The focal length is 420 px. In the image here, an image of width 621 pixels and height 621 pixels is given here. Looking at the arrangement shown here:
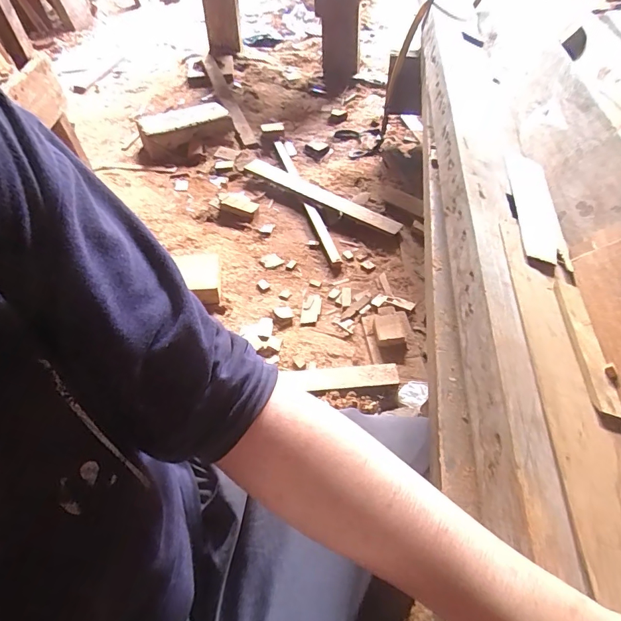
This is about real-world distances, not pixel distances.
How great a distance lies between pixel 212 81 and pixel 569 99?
137.3 centimetres

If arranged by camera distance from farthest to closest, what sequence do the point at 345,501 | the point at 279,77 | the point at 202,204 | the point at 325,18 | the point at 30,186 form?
the point at 325,18 → the point at 279,77 → the point at 202,204 → the point at 345,501 → the point at 30,186

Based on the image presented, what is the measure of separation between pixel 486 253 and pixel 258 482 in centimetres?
36.1

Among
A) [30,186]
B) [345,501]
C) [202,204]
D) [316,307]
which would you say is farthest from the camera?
[202,204]

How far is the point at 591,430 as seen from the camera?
38.4cm

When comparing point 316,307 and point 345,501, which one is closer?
point 345,501

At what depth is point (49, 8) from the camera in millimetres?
2087

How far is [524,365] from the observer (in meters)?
0.41

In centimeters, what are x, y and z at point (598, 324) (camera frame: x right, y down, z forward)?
(31.5, 1.5, 46.1)

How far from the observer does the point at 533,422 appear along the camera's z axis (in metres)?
0.37

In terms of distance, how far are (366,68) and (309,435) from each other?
6.243 feet

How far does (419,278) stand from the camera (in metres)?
0.95

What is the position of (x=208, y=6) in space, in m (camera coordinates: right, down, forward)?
(-0.447, -1.332, 1.854)

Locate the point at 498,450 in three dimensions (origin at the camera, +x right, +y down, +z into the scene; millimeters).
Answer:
(162, 121, 365)

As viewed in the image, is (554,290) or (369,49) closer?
(554,290)

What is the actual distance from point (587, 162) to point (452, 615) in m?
0.61

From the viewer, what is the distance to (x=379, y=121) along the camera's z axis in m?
1.35

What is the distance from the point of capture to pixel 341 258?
3.307 feet

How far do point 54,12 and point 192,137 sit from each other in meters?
1.48

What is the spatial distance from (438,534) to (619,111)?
0.71 meters

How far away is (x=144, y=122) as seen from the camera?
139.7 cm

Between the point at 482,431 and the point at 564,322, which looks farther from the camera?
the point at 564,322

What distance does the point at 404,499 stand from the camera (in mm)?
267
